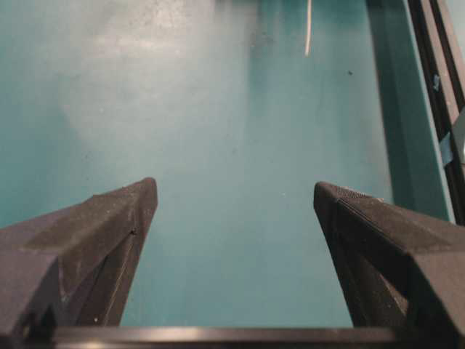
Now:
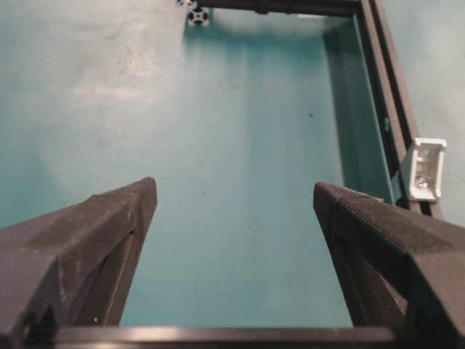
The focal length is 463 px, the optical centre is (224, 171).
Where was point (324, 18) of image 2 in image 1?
out of view
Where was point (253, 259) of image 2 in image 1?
[286, 223]
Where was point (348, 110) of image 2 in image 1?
[391, 69]
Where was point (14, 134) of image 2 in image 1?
[35, 85]
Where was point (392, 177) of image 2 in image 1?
[441, 140]
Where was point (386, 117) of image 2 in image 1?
[436, 74]
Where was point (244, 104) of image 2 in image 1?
[278, 59]
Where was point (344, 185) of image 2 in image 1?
[386, 148]
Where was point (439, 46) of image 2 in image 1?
out of view
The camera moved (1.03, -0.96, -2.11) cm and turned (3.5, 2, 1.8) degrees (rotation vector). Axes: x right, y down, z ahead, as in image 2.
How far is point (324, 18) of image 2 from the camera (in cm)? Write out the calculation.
In image 1: out of view, so can't triangulate
Depth ≈ 46.5 cm
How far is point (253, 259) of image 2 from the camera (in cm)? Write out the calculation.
In image 1: (286, 223)
Lens distortion: small
With the camera's turn undone = (286, 223) rotated by (-3.5, -2, -1.8) degrees = (272, 250)
Shift in x = 272 − 253 = 19 px
Pixels from centre = 272 − 224 = 48 px
Depth = (focal length × move right − pixels from centre × move ahead) / shift = (463 × 1.03 − 48 × (-2.11)) / 19 = (476.89 − (-101.28)) / 19 = 578.17 / 19 = 30.4 cm
